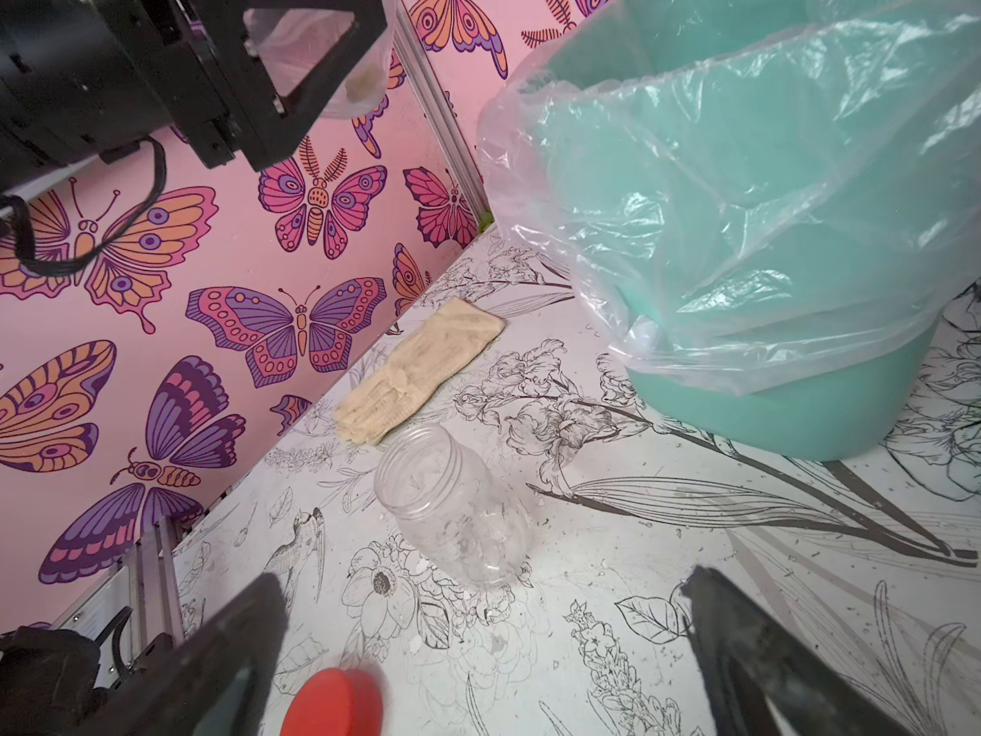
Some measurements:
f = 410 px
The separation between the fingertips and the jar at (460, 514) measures 18.5 cm.
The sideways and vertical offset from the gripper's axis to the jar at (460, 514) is 1.8 cm left and 11.9 cm down.
